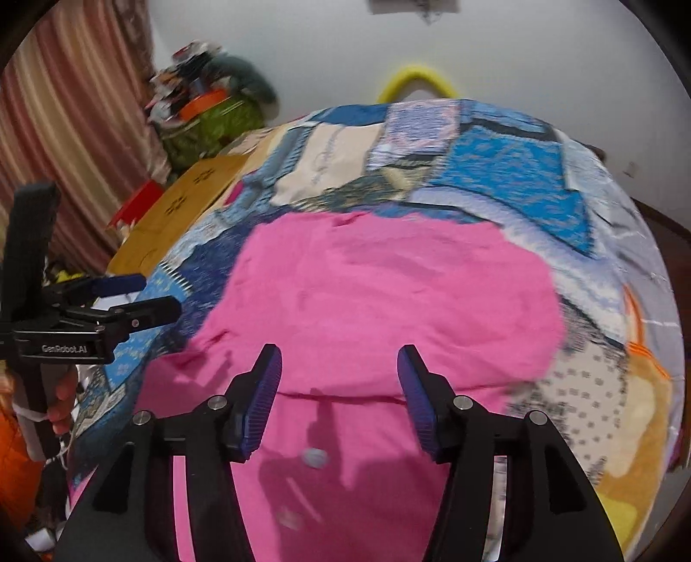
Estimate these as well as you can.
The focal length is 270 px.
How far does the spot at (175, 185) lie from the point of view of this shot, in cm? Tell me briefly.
From the lens, the spot at (175, 185) is about 74.6 centimetres away.
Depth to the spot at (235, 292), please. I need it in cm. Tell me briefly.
The estimated depth of the spot at (235, 292) from the camera is 26.7 centimetres.
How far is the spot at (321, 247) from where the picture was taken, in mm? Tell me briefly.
From the viewpoint of this photo, the spot at (321, 247) is 262 millimetres away.
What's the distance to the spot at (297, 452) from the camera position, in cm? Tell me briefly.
The depth of the spot at (297, 452) is 15.2 centimetres.
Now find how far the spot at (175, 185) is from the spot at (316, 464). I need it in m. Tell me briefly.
Straight-line distance, the spot at (316, 464) to the spot at (175, 185): 0.934 metres.
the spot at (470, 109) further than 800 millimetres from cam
No.
